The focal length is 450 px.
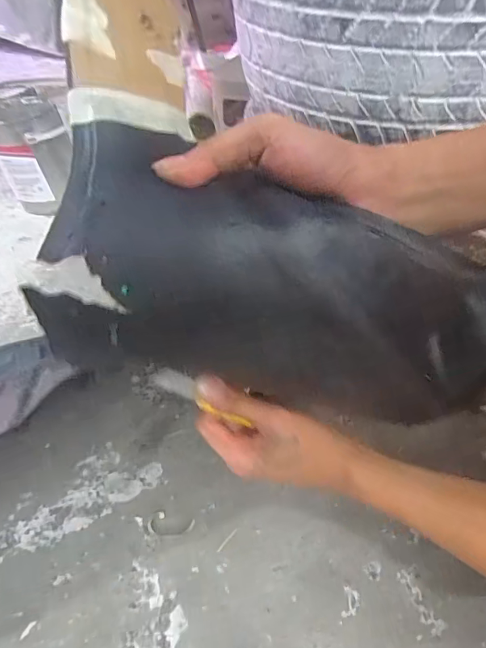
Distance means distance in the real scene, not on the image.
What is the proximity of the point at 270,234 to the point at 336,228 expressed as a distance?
0.038 meters

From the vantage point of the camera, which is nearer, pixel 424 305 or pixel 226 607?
pixel 424 305

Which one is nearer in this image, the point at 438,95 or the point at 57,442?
the point at 438,95

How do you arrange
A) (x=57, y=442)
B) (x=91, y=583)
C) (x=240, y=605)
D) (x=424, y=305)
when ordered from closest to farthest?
(x=424, y=305) → (x=240, y=605) → (x=91, y=583) → (x=57, y=442)

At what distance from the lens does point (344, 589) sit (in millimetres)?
464

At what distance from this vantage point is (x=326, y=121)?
0.645 metres

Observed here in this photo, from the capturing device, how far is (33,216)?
1196 mm

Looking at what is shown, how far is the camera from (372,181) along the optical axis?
25.5 centimetres

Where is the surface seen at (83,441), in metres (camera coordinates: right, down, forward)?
(-0.209, 0.170, 0.675)

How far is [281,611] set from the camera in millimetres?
465

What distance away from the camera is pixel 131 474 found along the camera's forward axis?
63.3 centimetres

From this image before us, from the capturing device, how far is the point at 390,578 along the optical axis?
45.9 cm

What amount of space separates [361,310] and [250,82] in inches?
24.43

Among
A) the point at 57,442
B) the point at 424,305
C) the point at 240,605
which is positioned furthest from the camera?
the point at 57,442

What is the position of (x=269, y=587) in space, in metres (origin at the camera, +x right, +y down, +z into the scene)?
(0.035, 0.301, 0.486)

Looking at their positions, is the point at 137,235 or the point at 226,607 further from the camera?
the point at 226,607

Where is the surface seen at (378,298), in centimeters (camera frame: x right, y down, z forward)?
(8.2, -1.4, 25.3)

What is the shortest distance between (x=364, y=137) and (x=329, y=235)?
1.425ft

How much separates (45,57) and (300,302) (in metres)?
2.362

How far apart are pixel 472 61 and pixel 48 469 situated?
744 mm

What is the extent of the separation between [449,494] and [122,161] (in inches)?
11.45

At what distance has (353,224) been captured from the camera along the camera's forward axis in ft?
0.831

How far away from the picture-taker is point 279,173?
262 mm
